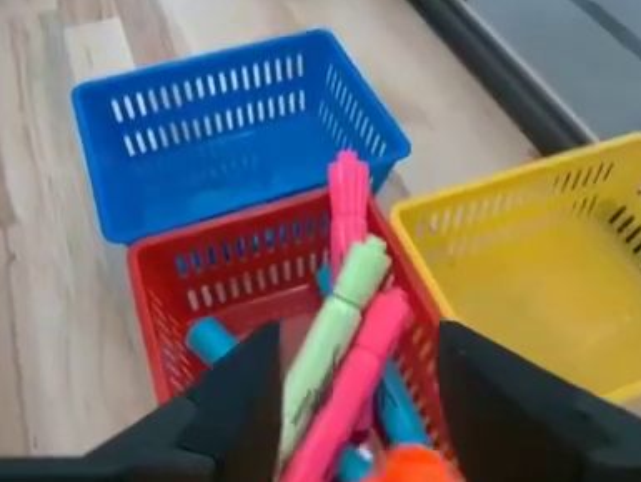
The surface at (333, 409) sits 20.9 centimetres from the camera.
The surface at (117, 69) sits 38.7 centimetres from the camera.
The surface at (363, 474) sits 20.5 centimetres from the camera.
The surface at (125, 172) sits 32.1 centimetres from the camera.
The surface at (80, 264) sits 29.2 centimetres from the camera.
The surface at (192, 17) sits 42.6 centimetres from the camera.
